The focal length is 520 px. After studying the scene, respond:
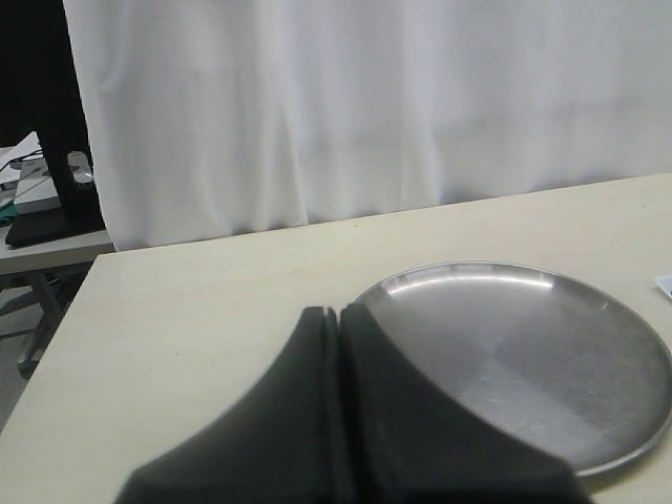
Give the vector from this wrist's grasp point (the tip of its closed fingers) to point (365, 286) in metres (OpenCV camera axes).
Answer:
(0.032, 0.029, 0.427)

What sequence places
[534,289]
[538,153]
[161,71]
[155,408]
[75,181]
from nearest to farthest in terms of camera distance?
[155,408]
[534,289]
[161,71]
[538,153]
[75,181]

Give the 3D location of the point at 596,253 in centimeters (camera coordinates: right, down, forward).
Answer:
(29.0, 2.7, 57.5)

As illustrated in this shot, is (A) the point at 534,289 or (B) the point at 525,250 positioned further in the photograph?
(B) the point at 525,250

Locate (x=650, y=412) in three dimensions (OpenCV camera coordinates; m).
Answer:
(0.217, 0.126, 0.358)

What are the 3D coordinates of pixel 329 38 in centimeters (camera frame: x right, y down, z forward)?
(-0.6, -21.9, 59.6)

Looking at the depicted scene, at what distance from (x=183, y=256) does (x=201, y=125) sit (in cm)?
16.2

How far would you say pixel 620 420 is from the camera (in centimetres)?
35.5

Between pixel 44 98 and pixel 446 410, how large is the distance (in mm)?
852

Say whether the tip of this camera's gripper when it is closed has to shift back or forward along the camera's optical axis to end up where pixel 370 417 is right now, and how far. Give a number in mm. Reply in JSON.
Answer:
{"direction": "back", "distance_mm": 48}

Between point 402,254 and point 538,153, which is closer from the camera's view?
point 402,254

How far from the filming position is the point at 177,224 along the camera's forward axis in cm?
67.0

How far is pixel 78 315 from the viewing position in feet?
1.76

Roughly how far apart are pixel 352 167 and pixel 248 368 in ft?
1.07

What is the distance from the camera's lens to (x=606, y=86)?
26.91 inches

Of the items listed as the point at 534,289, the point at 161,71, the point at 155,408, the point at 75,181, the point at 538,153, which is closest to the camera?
the point at 155,408

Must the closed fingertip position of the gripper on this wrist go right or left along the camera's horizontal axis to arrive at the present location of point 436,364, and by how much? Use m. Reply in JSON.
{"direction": "right", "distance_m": 0.080}

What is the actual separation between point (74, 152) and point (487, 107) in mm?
643

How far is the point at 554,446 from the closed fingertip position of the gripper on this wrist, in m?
0.29

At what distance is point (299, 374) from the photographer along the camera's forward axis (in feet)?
0.28

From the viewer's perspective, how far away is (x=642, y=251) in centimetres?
57.4

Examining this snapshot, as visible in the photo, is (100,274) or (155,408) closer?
(155,408)

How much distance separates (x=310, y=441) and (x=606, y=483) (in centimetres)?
33.4

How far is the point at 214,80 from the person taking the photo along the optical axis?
1.944ft

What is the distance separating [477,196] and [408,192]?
0.10 meters

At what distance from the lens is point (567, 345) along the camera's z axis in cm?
42.9

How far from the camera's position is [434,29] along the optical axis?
2.008 ft
